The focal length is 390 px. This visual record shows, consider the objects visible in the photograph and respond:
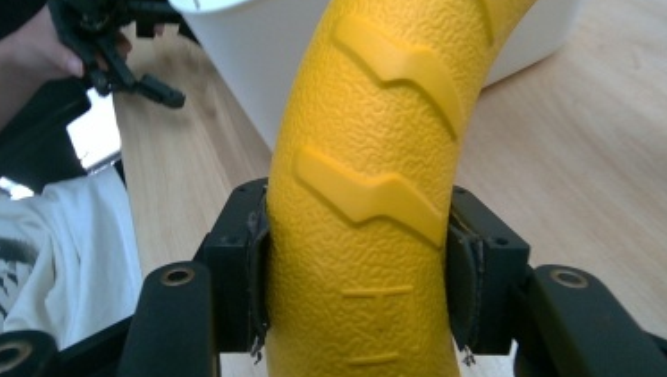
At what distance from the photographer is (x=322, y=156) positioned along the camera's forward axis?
0.074 m

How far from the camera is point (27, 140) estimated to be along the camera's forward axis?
0.467m

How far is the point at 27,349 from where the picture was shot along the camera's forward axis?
5.3 cm

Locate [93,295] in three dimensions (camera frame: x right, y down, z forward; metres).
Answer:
(-0.213, 0.095, 0.334)

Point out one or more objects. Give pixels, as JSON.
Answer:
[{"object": "yellow ring", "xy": [367, 206]}]

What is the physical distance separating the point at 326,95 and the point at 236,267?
0.121ft

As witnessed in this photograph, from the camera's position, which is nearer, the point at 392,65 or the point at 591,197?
the point at 392,65

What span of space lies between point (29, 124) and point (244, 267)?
1.765 ft

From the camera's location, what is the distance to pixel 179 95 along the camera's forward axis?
337 mm

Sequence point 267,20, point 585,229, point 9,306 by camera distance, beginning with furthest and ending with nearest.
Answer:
point 9,306 > point 585,229 > point 267,20

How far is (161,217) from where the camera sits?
314 millimetres

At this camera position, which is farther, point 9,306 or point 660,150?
point 9,306

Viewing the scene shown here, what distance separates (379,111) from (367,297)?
0.114ft

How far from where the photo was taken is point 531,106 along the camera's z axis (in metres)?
0.282

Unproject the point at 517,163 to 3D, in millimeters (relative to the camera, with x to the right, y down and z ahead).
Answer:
(121, -17, 261)

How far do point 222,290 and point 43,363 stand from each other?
3.0cm

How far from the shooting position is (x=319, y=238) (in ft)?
0.245

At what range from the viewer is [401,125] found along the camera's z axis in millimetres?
71
